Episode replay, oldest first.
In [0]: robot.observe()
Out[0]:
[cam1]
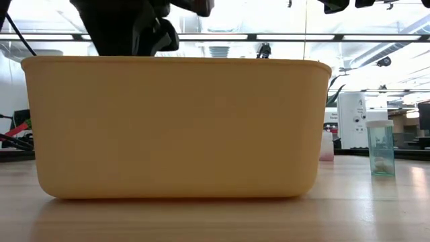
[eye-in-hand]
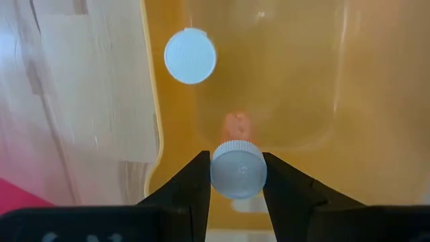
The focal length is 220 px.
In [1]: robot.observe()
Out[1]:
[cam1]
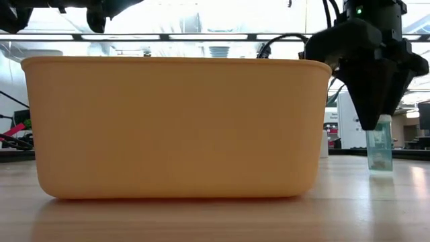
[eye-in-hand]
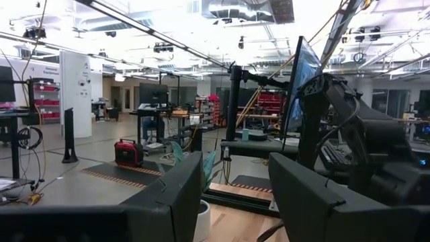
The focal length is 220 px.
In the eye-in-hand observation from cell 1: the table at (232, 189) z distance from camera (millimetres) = 850
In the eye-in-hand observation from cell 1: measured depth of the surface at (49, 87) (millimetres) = 4804
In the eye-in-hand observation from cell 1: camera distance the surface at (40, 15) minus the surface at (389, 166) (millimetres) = 3819
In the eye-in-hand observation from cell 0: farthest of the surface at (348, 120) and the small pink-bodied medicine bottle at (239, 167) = surface at (348, 120)
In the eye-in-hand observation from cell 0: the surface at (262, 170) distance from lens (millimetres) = 91
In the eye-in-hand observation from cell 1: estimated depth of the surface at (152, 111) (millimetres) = 4237
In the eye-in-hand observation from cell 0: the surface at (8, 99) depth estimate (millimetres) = 197
